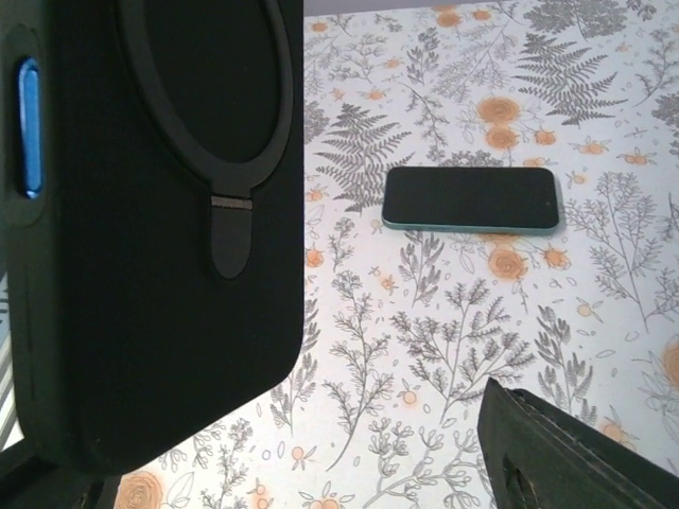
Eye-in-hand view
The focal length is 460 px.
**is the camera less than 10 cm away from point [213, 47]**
yep

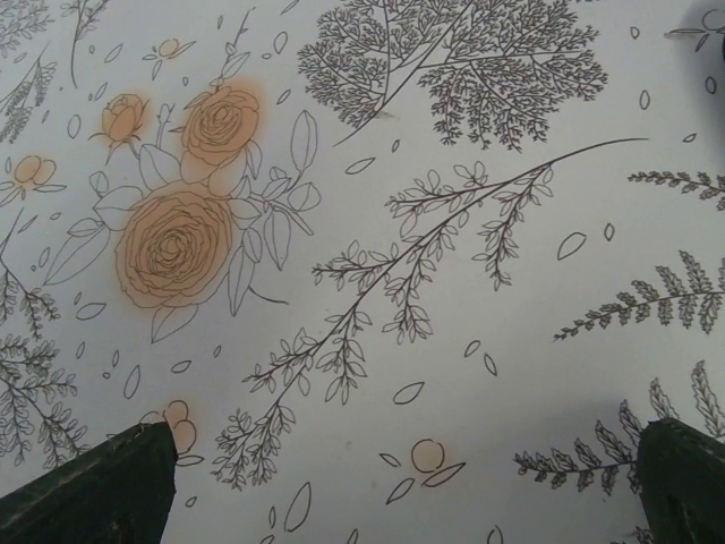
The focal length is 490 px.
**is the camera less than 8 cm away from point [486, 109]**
nope

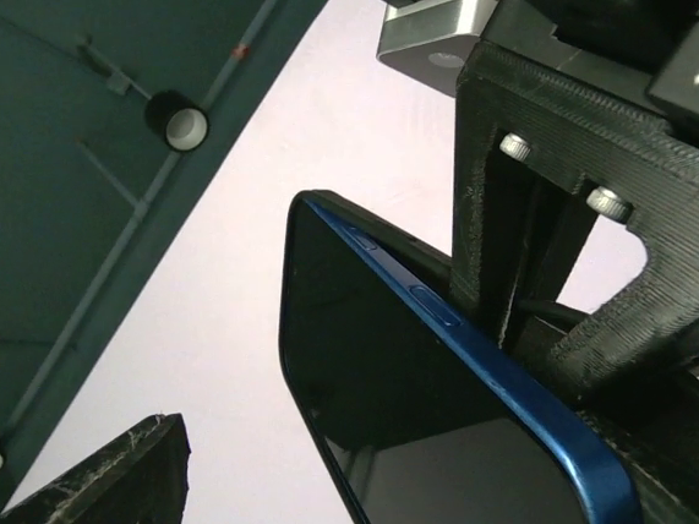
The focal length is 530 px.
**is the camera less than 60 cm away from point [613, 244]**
yep

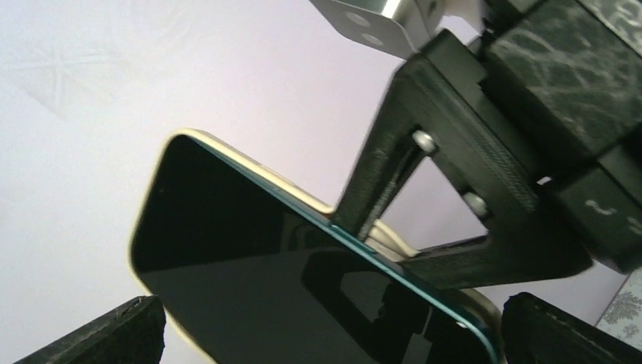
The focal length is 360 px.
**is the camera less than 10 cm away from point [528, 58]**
yep

